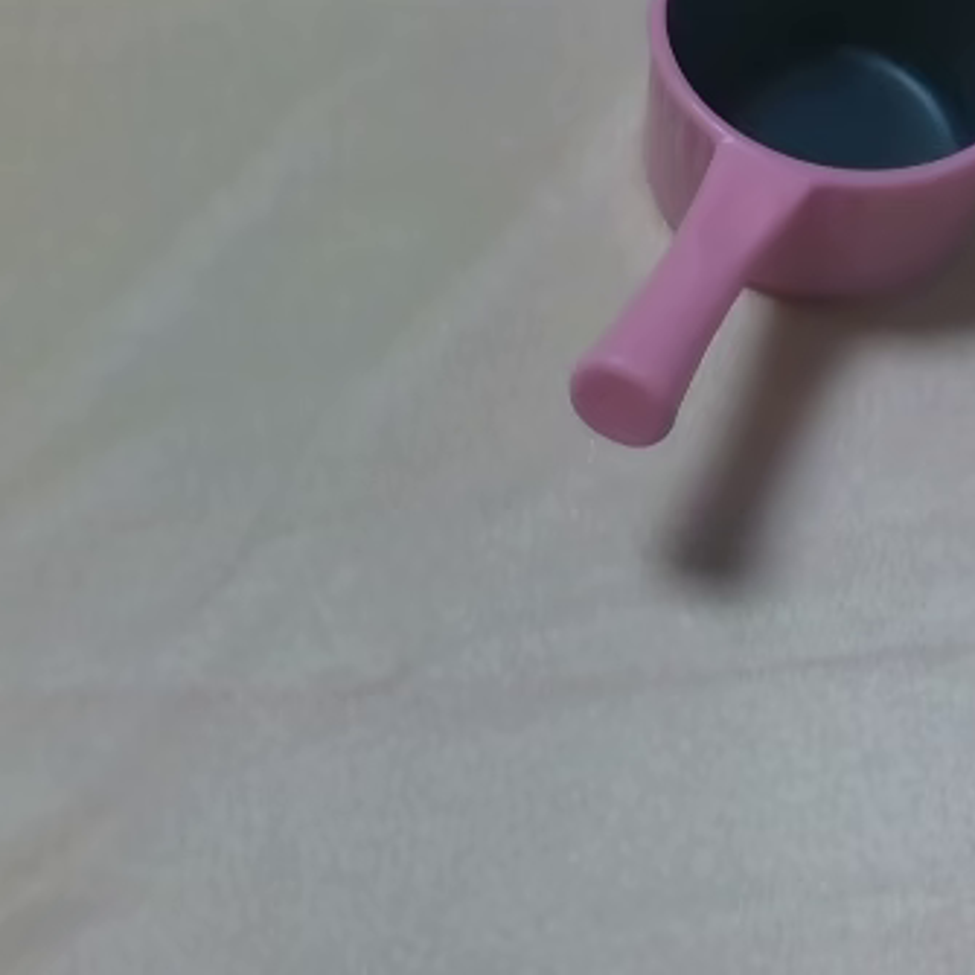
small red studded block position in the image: not in view
